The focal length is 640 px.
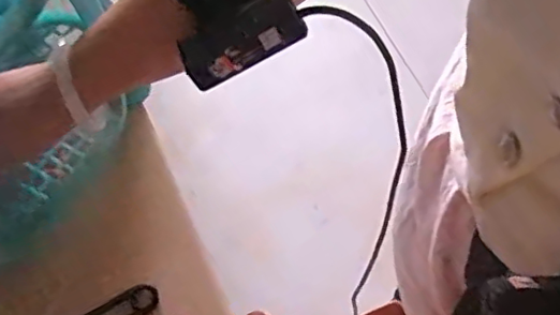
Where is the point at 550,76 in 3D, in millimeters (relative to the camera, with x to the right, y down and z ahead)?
(117, -35, 269)

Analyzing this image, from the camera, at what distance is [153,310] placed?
48.6 cm

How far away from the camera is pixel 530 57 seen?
277 millimetres

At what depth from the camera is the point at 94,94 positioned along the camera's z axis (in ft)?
1.478

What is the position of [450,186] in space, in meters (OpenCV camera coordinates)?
(0.117, 0.020, 0.432)

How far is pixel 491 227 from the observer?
37.8 cm

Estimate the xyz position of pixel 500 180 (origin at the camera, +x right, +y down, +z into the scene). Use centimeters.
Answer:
(12.2, 1.3, 34.6)

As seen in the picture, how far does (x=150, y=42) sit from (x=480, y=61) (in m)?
0.225

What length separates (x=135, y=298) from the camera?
49.3cm

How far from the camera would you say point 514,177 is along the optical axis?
33.6 cm

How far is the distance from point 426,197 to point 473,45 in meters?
0.175

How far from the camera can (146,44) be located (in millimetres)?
447

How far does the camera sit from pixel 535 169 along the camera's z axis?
0.319 metres

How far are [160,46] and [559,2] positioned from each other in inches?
11.19

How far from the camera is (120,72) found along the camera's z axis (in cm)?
45.1

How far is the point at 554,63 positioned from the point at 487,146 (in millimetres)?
92
